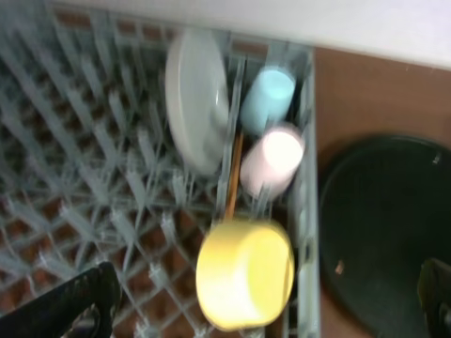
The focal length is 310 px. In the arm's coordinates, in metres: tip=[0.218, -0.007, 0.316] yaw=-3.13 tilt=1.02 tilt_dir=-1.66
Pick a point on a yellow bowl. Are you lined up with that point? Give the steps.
Yellow bowl: at (244, 271)
Where the gripper would land if lowered vertically: (227, 335)
Gap right in the image ≈ 0.009 m
Gap up in the image ≈ 0.049 m
Image right, in the arm's axes = (cos(yaw), sin(yaw)) = (cos(-3.13), sin(-3.13)) = (-1.000, -0.012)
Image up, in the arm's axes = (-sin(yaw), cos(yaw)) = (0.012, -1.000)
Move = gap right · image right + gap up · image up = 0.009 · (-1.000, -0.012) + 0.049 · (0.012, -1.000) = (-0.008, -0.049) m
Target = tip + move = (0.218, -0.007) + (-0.008, -0.049) = (0.210, -0.056) m
Length of the move = √((-0.008)² + (-0.049)²) = 0.050 m
Lined up (within 0.02 m)? 0.050 ≥ 0.02, so no
